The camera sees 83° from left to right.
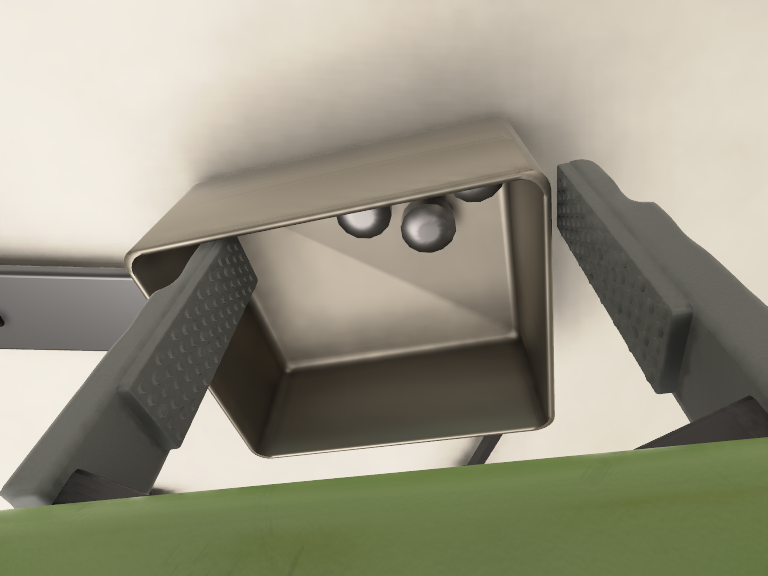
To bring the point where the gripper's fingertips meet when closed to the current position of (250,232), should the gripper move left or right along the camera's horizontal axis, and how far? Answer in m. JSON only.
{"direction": "left", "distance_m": 0.045}

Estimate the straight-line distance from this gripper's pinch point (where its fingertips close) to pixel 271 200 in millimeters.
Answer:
43

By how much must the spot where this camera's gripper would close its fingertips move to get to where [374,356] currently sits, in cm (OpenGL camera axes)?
(-0.8, -5.8, -9.9)

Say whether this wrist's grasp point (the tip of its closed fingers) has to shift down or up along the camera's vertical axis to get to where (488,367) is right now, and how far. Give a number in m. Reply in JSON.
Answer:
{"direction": "down", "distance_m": 0.060}

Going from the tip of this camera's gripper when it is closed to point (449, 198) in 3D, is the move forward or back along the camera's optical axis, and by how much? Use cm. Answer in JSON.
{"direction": "forward", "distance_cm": 4.3}

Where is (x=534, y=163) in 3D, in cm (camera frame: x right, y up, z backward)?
(4.4, 3.7, -12.9)

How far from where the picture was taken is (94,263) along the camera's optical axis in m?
0.22

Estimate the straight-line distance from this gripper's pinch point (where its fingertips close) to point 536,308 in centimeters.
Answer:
6.6

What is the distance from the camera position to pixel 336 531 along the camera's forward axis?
4.4 centimetres

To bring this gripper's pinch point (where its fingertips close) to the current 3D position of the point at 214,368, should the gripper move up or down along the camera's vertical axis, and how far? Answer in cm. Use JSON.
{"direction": "down", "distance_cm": 4.2}

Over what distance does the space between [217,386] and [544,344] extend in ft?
0.44

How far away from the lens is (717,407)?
0.234 feet

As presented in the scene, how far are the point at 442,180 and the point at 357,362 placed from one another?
0.14 metres

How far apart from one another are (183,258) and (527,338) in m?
0.16

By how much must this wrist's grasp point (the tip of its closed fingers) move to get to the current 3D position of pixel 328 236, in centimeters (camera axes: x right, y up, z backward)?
(-2.8, 0.4, -5.6)

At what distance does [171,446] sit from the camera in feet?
0.34

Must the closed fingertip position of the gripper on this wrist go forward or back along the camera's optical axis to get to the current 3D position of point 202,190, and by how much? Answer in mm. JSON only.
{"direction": "forward", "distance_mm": 33}

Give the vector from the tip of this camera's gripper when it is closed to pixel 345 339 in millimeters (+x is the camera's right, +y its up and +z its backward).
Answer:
(-24, -48, -94)

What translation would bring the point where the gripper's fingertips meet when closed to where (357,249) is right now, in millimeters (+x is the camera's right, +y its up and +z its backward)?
(-15, -2, -60)

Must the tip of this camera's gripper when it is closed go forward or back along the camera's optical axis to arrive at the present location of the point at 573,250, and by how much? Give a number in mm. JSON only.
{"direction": "back", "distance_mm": 18}
